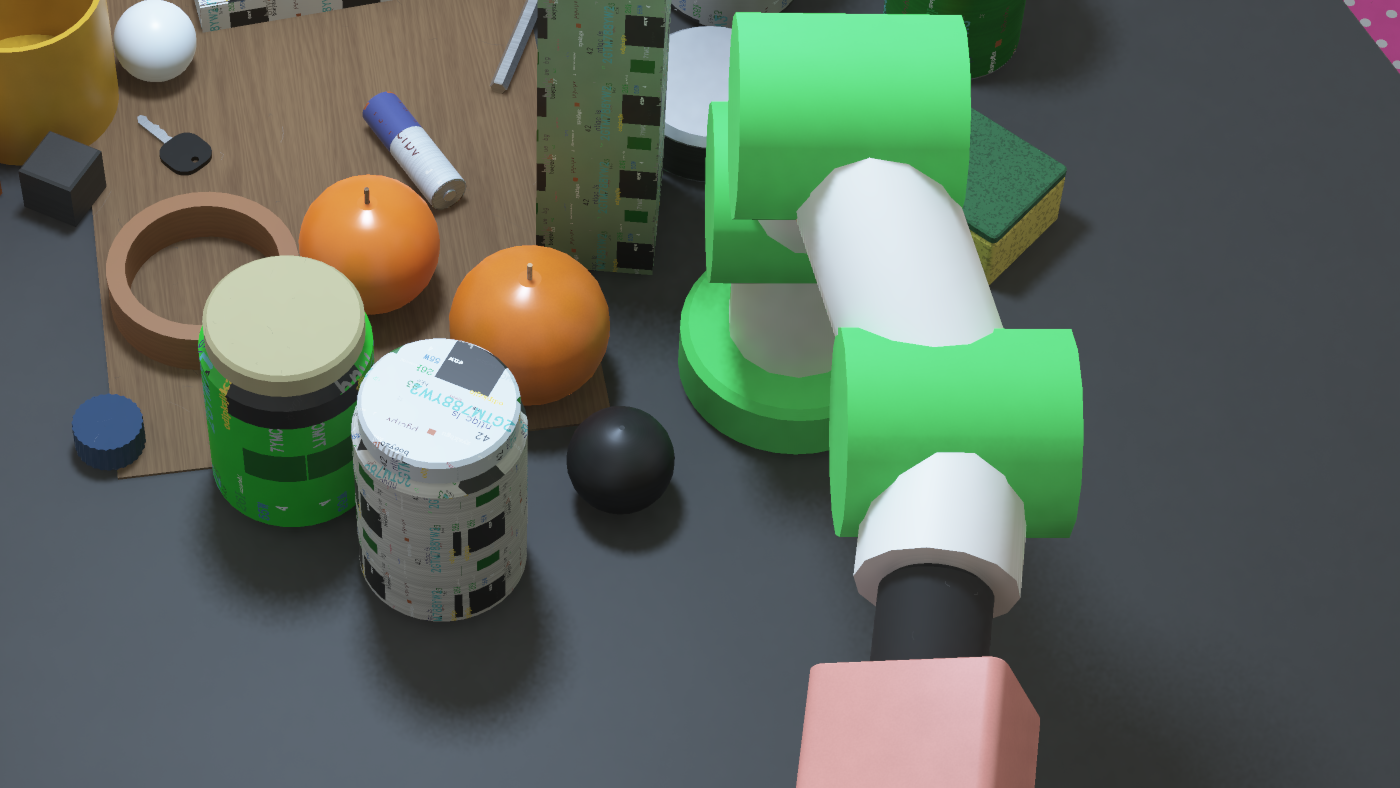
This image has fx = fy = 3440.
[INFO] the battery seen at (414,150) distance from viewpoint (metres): 1.75
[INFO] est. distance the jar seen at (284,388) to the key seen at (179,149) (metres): 0.27
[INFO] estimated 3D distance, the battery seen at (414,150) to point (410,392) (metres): 0.25
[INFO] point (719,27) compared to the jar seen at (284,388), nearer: jar seen at (284,388)
